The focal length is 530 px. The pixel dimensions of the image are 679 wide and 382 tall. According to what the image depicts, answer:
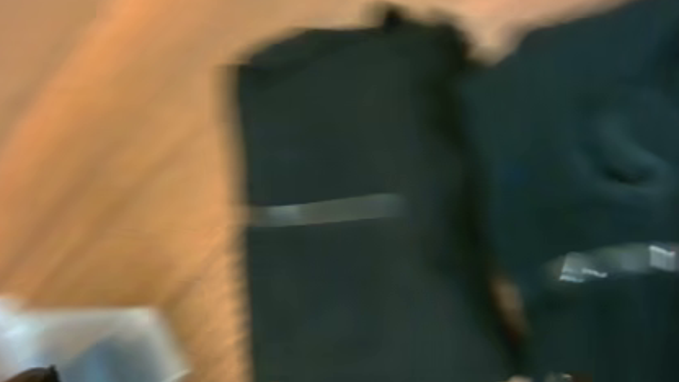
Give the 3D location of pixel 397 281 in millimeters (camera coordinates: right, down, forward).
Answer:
(30, 48, 282)

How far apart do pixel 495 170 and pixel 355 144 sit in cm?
7.5

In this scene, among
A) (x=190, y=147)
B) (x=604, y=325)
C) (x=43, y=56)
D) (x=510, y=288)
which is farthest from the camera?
(x=43, y=56)

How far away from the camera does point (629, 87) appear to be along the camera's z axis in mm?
258

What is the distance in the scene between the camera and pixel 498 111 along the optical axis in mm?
276

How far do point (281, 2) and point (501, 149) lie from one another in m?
0.20

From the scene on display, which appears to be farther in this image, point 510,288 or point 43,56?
point 43,56

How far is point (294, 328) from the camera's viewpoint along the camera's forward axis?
0.32 m

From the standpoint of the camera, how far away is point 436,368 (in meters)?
0.29

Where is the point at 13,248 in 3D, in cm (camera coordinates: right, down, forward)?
(-31.9, 5.7, 49.4)

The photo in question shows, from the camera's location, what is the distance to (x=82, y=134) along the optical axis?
46.2 cm

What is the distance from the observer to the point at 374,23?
0.35 meters

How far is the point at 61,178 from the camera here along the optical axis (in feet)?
1.54

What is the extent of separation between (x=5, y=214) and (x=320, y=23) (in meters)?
0.37

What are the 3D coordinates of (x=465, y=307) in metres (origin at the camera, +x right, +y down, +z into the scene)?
(0.065, 0.061, 0.278)

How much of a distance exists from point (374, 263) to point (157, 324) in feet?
0.72

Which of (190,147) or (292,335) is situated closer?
(292,335)

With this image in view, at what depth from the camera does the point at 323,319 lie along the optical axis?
30.5 centimetres

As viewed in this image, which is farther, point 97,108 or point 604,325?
point 97,108

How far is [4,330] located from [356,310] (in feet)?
0.68

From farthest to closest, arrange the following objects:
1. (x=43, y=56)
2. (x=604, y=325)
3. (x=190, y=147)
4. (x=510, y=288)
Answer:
(x=43, y=56)
(x=190, y=147)
(x=510, y=288)
(x=604, y=325)

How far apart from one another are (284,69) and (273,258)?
0.12m

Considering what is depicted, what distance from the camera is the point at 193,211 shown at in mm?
408
